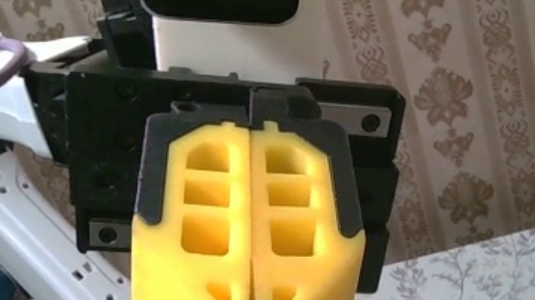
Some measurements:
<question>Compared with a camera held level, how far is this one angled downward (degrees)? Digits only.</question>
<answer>19</answer>
